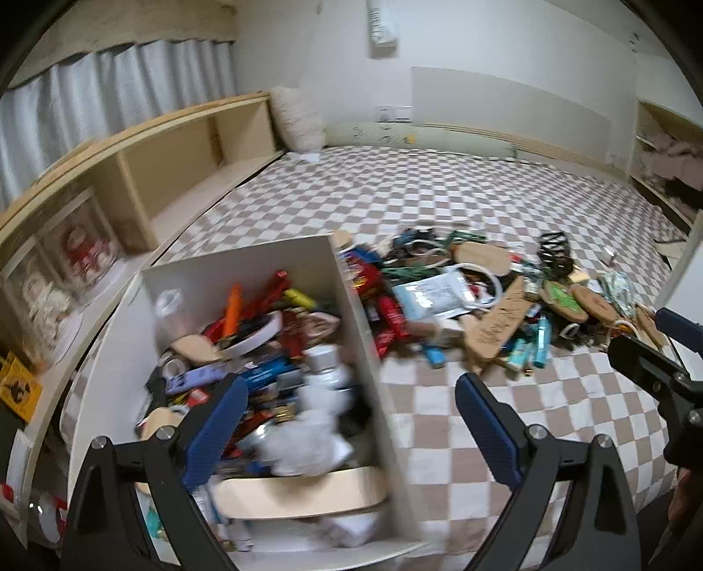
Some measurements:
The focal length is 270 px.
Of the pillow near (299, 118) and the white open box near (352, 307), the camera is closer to the white open box.
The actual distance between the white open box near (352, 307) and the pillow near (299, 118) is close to 97.8 cm.
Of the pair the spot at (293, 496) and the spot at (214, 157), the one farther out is the spot at (214, 157).
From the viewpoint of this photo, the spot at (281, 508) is 15.1 cm away.
